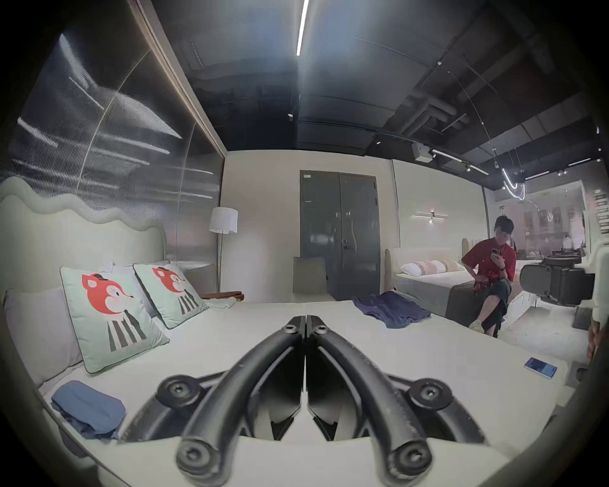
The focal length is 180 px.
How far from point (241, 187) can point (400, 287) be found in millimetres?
3137

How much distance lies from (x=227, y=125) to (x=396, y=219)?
152.70 inches

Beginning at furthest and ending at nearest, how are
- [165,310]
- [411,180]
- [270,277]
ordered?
[411,180] → [270,277] → [165,310]

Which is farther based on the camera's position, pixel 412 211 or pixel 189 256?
pixel 412 211

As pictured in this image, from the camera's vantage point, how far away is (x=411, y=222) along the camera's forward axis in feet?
10.427

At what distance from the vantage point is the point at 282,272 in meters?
2.879

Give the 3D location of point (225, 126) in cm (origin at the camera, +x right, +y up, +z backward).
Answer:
(-161.1, 239.7, -295.0)

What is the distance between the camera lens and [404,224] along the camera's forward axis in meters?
3.159

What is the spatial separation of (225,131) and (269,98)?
3.548 feet

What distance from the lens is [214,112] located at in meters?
2.758

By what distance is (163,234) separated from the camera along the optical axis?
4.143ft

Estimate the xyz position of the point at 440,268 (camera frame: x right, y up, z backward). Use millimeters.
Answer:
(2335, -428, -2541)

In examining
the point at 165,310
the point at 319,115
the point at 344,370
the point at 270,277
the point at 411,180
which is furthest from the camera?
the point at 411,180

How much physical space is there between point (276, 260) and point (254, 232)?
58.1cm

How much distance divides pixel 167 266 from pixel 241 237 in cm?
191.5

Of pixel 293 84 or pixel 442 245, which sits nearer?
pixel 293 84

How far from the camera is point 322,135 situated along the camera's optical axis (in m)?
2.646

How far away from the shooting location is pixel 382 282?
308.8cm

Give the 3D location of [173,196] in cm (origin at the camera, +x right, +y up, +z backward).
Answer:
(-135.8, 48.9, -151.4)

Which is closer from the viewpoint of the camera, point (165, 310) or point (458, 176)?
point (165, 310)

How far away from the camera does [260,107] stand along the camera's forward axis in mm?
2818

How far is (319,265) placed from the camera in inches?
80.82

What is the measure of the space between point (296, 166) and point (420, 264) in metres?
2.736
